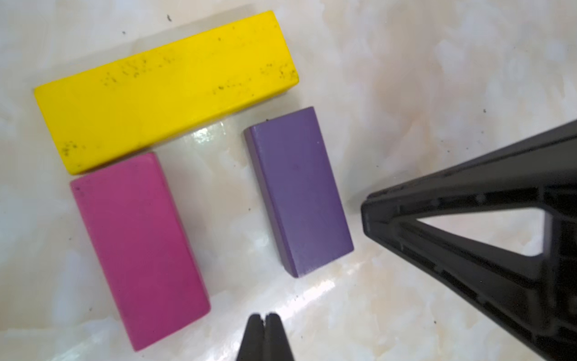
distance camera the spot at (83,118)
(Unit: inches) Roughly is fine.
I'd estimate 4 inches.
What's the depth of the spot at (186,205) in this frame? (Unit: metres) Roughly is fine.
Roughly 0.12 metres from the viewpoint.
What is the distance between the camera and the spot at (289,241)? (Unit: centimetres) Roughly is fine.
About 12 centimetres from the camera.
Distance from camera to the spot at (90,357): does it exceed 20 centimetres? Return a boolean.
false
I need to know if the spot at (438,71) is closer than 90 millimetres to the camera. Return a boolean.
false
